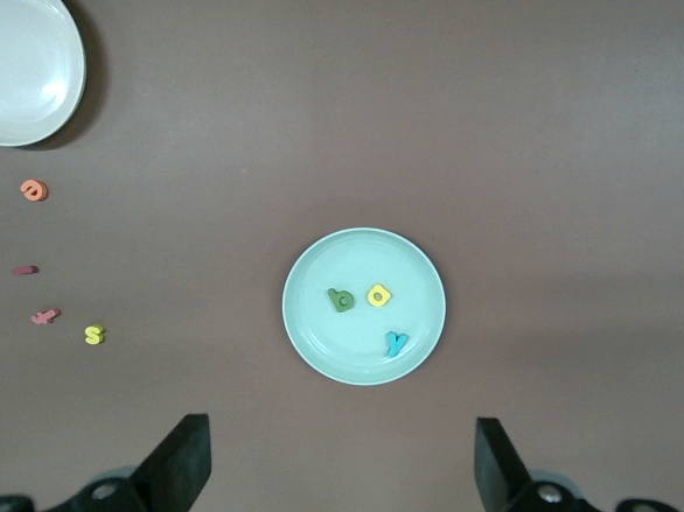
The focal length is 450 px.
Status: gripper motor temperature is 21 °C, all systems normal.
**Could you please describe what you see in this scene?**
A plain brownish-grey surface holds a light turquoise plate with three small coloured letter-shaped pieces on it, and part of a white plate shows in the top left corner. Four more small pieces in orange, reddish and yellow lie loose on the left. Two dark gripper fingers reach in from the bottom edge.

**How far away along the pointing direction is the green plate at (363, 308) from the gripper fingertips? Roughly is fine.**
roughly 403 mm

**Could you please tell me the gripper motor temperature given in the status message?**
21 °C

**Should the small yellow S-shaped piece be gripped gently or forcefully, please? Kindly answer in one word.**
Gently

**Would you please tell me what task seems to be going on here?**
Placing toy letters on a plate

